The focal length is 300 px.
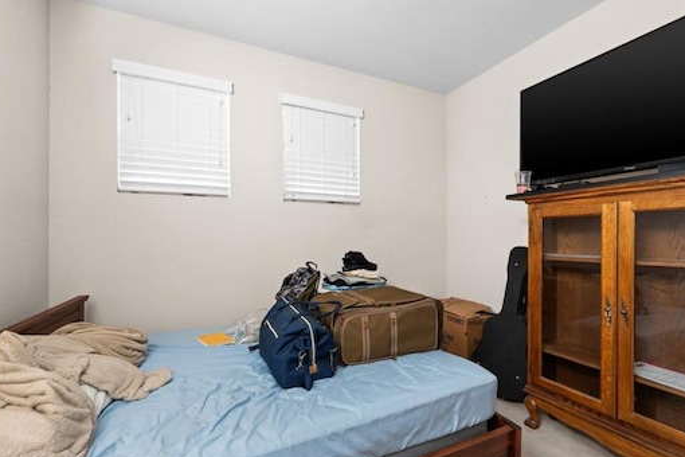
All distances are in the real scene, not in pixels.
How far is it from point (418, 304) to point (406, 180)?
5.42 feet

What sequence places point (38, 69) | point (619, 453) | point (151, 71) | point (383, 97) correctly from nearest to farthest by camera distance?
point (619, 453), point (38, 69), point (151, 71), point (383, 97)

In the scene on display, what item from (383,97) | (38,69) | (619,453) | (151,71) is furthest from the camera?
(383,97)

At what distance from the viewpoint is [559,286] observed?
176cm

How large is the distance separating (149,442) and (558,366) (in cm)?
198

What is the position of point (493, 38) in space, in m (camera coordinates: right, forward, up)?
(1.08, 2.29, 1.36)

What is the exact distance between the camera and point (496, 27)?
7.15ft

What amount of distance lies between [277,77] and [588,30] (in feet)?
6.88

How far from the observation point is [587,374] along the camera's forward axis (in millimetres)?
1581

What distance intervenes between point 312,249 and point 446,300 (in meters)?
1.37

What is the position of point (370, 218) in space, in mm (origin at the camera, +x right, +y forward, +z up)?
(237, 2719, 81)

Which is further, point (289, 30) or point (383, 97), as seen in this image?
point (383, 97)

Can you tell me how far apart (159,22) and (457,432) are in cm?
288

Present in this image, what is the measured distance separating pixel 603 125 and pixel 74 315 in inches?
123

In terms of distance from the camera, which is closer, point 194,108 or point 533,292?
point 533,292

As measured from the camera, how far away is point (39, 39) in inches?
66.3

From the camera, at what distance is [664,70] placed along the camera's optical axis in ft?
5.11

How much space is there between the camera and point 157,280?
196cm

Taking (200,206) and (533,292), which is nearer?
(533,292)

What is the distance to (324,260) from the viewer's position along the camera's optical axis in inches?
98.6

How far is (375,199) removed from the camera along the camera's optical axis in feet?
9.04

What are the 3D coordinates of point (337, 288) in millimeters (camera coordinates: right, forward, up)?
(-40, 2102, -428)

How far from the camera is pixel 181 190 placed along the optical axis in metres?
2.04
